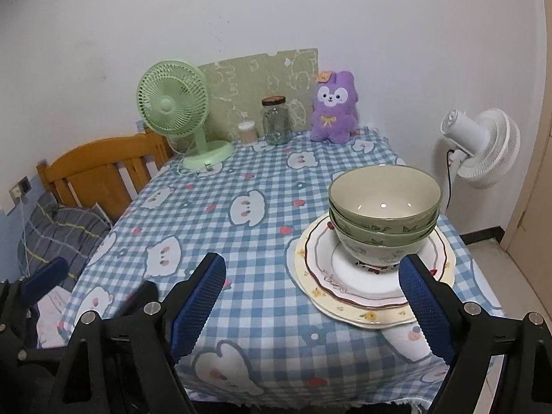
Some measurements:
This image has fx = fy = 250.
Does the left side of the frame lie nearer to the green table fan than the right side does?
Yes
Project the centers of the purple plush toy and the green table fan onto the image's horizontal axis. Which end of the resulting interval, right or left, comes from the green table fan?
Left
